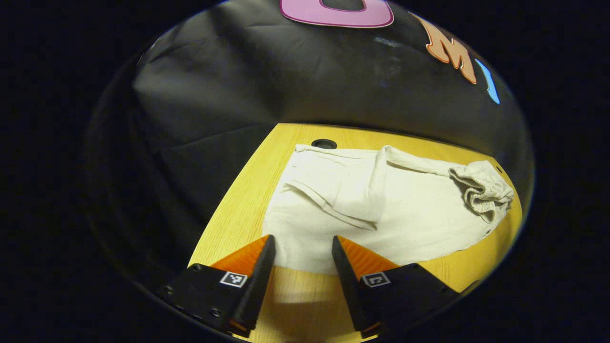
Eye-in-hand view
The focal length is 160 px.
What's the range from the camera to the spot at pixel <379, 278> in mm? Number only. 51
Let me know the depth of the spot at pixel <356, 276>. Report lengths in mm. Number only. 63
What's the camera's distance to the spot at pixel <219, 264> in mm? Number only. 68
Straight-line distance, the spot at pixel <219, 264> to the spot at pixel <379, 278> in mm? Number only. 91
